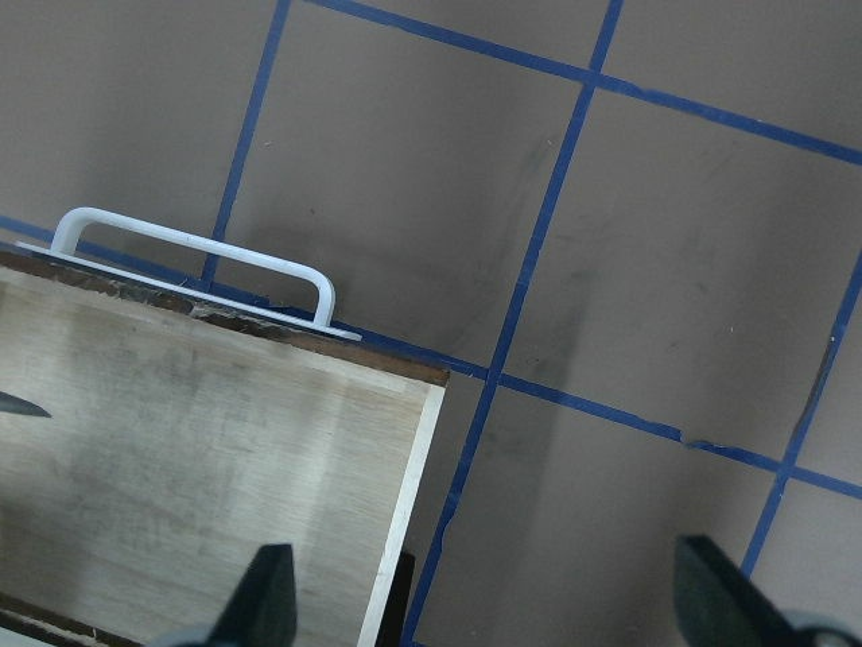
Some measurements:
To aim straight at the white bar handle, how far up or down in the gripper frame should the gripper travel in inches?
up by 4.0 inches
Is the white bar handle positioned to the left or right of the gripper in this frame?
left
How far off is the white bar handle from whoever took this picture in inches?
14.4 inches
